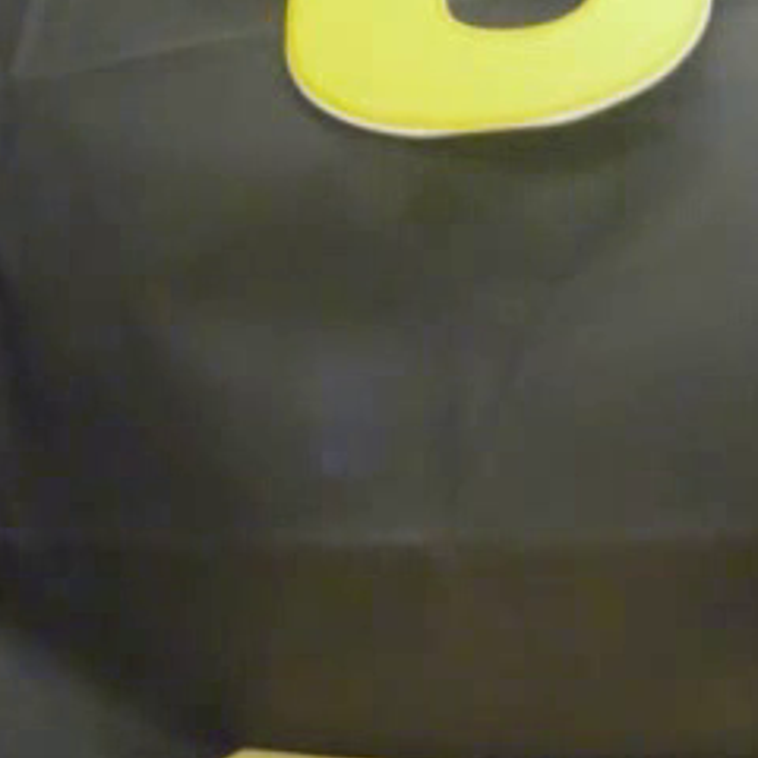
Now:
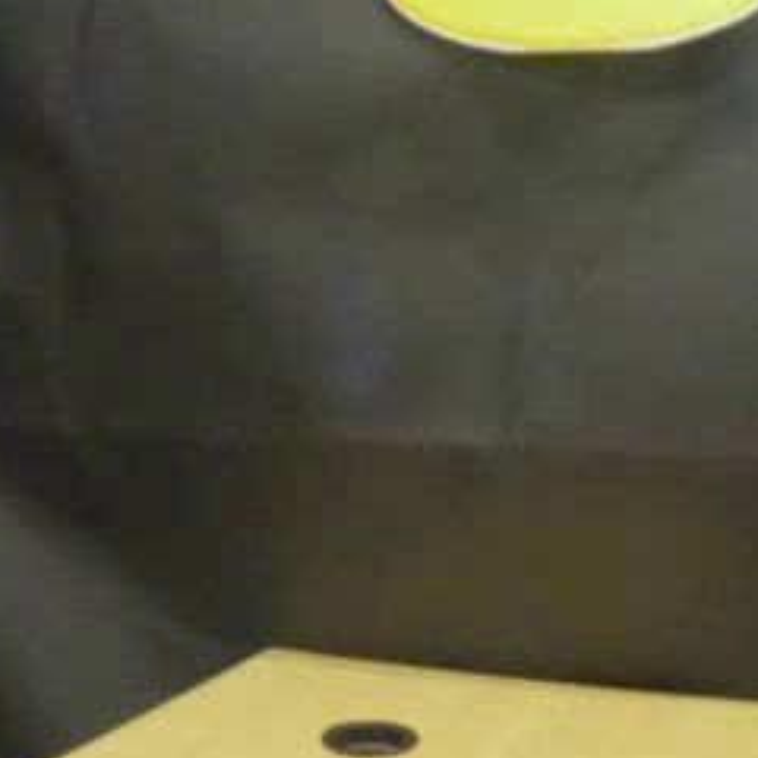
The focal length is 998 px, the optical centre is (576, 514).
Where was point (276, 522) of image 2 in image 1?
[235, 624]
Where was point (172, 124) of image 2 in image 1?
[99, 229]
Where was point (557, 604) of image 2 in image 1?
[520, 692]
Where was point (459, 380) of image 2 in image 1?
[401, 474]
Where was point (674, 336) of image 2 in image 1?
[613, 415]
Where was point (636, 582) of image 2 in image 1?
[597, 666]
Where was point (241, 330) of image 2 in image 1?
[183, 434]
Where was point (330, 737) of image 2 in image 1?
out of view
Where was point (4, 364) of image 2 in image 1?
out of view
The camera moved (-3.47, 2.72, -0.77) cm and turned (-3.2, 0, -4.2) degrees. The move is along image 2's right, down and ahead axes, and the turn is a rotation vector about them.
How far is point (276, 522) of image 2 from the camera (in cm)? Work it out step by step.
Same point in image 1: (235, 624)
Lens distortion: too large to triangulate
Estimated depth: about 71.4 cm
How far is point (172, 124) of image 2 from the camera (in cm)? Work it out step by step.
Same point in image 1: (99, 229)
Lens distortion: too large to triangulate
Estimated depth: about 65.4 cm
